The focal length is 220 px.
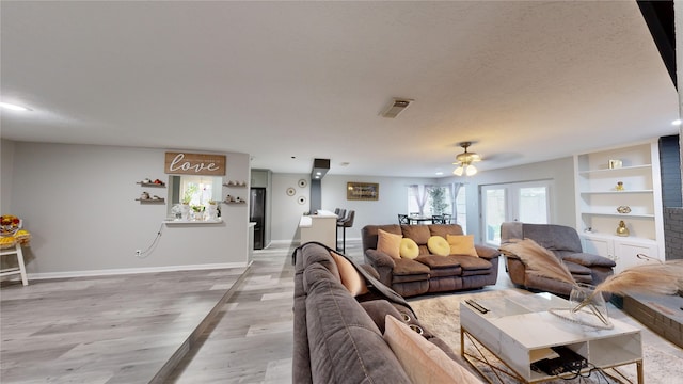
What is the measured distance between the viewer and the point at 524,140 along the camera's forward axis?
3.25m

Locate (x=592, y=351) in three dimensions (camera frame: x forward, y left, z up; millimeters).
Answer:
(1516, -1732, -1100)

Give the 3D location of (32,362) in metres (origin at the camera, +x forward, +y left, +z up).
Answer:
(1.77, 2.49, -1.37)

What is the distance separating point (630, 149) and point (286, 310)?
597 cm

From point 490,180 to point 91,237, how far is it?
8.84 m

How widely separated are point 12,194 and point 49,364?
3.73 m

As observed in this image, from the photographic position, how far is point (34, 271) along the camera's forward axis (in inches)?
140

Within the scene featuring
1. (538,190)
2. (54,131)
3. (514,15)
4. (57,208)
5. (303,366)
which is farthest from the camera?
(538,190)

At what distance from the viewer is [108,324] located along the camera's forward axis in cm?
228

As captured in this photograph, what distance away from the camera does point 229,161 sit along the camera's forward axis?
14.2 ft

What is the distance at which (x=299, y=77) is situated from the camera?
5.46ft

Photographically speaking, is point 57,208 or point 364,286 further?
point 57,208

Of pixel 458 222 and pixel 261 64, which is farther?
pixel 458 222

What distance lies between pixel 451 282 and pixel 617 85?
257 cm

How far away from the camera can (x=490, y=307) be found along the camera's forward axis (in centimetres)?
186

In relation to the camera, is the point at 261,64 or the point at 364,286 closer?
the point at 261,64

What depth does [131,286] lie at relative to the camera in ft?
10.7

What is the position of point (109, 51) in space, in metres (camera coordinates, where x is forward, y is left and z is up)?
(1.39, 1.47, 0.89)

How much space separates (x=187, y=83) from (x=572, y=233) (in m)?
5.42

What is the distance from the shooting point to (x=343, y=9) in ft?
3.50

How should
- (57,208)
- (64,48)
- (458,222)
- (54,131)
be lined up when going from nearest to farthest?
(64,48), (54,131), (57,208), (458,222)

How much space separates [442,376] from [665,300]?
373 cm

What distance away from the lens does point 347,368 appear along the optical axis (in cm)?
60
